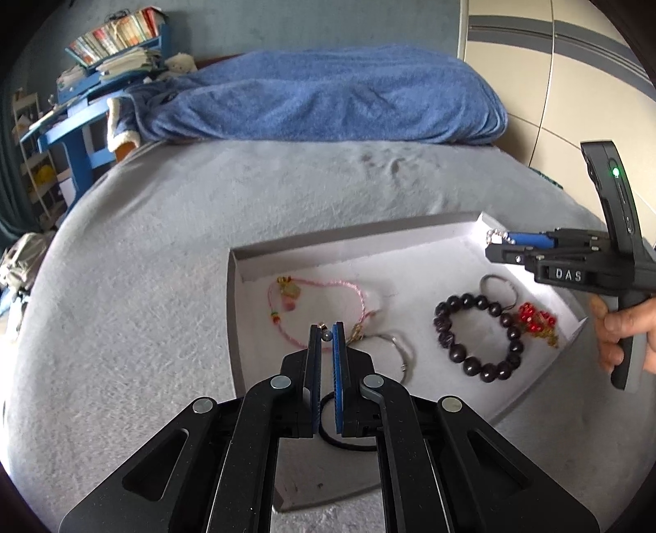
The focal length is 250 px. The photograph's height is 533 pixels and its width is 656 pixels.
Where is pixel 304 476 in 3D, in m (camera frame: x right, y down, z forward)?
(-0.013, 0.112, 0.104)

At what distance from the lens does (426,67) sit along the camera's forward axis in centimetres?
64.0

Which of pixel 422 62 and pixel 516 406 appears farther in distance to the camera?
pixel 422 62

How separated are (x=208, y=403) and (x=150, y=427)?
0.384 ft

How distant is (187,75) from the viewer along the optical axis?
2.191 ft

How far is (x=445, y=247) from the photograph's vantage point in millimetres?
261

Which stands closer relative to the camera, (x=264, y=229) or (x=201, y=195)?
(x=264, y=229)

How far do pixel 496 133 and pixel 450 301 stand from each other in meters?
0.864

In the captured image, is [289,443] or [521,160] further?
[521,160]

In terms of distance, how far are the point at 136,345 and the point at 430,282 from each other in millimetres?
265

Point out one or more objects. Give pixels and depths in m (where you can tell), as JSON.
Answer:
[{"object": "white tray", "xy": [369, 236], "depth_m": 0.234}, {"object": "blue blanket", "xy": [328, 99], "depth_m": 0.609}, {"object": "pink cord bracelet", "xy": [320, 287]}, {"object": "dark bead bracelet", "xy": [478, 336]}]

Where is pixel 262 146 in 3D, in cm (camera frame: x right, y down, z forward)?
(-16.4, -30.7, 55.9)

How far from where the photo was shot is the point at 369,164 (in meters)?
0.450

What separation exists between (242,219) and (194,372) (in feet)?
0.646

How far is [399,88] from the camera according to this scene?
66.5 centimetres

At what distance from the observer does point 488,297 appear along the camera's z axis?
0.208 m

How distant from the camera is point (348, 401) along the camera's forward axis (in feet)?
0.224

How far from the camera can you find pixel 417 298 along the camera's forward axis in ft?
0.679
